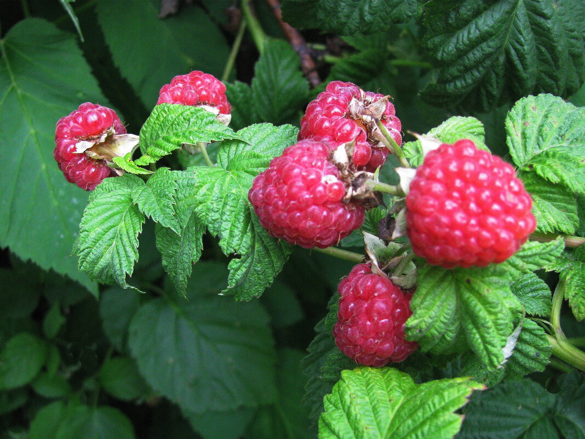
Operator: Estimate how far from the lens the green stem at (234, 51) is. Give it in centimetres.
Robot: 19.2cm
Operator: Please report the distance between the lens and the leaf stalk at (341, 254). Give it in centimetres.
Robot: 12.8cm
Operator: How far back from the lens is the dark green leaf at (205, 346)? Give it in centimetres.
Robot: 20.0cm
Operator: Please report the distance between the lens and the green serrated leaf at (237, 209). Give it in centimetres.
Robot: 11.4cm
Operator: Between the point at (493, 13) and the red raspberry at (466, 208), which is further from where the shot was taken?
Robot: The point at (493, 13)
